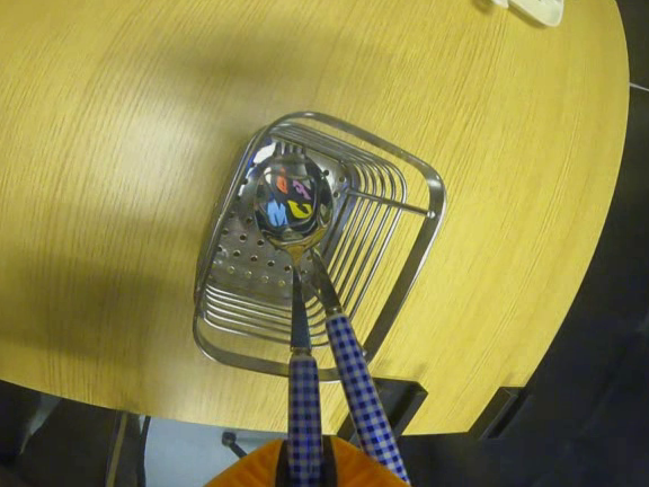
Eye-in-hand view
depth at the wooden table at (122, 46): 6.6 inches.
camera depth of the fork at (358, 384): 5.1 inches.
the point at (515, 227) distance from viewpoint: 11.3 inches.
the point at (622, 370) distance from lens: 14.4 inches.
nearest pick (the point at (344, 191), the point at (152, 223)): The point at (152, 223).
